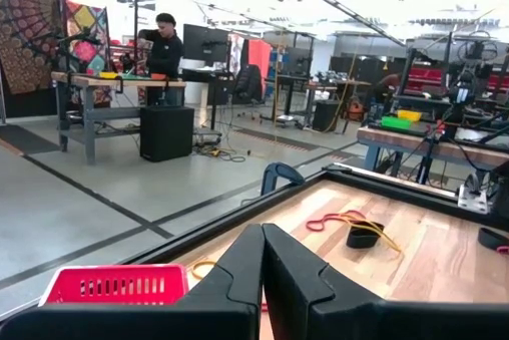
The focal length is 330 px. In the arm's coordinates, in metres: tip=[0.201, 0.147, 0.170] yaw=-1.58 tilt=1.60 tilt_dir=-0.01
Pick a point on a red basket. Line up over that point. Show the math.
Red basket: pixel (148, 284)
Spot straight below the gripper: below the picture
Error right in the picture ≈ -0.079 m
Error up in the picture ≈ 0.154 m
Picture right, in the arm's axes = (cos(yaw), sin(yaw)) = (cos(-1.58), sin(-1.58)) = (-0.009, -1.000)
Picture up, in the arm's axes = (-sin(yaw), cos(yaw)) = (1.000, -0.009)
Move = error right × picture right + error up × picture up = -0.079 × (-0.009, -1.000) + 0.154 × (1.000, -0.009) = (0.155, 0.078) m
New position = tip + move = (0.201, 0.147) + (0.155, 0.078) = (0.356, 0.225) m
Length of the move = √(0.155² + 0.078²) = 0.174 m
Lined up before the move (within 0.02 m)? 0.174 ≥ 0.02, so no
